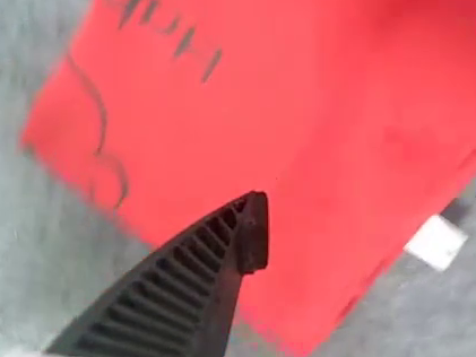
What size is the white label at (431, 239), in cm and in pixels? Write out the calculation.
Real span ≈ 1.7 cm
Edge pixels: (418, 230), (456, 255)
Span in the image = sqrt((456 - 418)^2 + (255 - 230)^2) = 45 px
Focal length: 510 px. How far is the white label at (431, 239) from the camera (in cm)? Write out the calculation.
Depth = focal length * real span / span in the image = 510 * 1.7 / 45 = 19.3 cm
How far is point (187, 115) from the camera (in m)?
0.198
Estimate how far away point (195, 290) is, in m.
0.097
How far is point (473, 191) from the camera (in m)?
0.184
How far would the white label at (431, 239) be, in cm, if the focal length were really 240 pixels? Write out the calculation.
Depth = focal length * real span / span in the image = 240 * 1.7 / 45 = 9.1 cm
